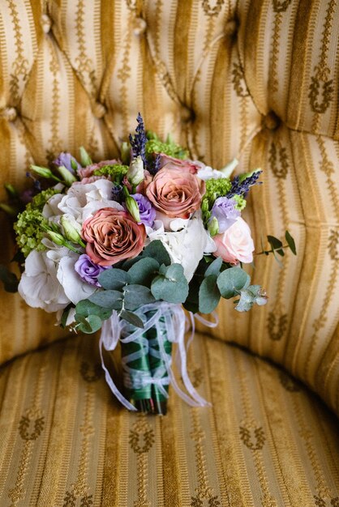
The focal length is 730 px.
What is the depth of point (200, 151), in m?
0.994
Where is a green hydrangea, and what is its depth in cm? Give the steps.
Pixel: (33, 223)
Edges: (23, 254), (47, 189)
Size in the image = √((47 − 23)² + (254 − 189)²) = 69 px
Real size ≈ 8.0 cm
Depth = focal length × real size / size in the image = 730 × 8.0 / 69 = 84.6 cm
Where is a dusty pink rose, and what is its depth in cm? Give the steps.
Pixel: (112, 236)
Edges: (81, 235), (145, 237)
Size in the image = √((145 − 81)² + (237 − 235)²) = 64 px
Real size ≈ 6.9 cm
Depth = focal length × real size / size in the image = 730 × 6.9 / 64 = 78.7 cm
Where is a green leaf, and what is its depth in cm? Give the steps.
Pixel: (208, 295)
Edges: (206, 313), (212, 274)
Size in the image = √((212 − 206)² + (313 − 274)²) = 39 px
Real size ≈ 4.3 cm
Depth = focal length × real size / size in the image = 730 × 4.3 / 39 = 80.5 cm
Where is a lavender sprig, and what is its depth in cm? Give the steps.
Pixel: (139, 140)
Edges: (139, 112), (145, 167)
Size in the image = √((145 − 139)² + (167 − 112)²) = 55 px
Real size ≈ 6.2 cm
Depth = focal length × real size / size in the image = 730 × 6.2 / 55 = 82.3 cm
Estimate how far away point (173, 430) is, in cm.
93.4
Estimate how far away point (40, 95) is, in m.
0.938
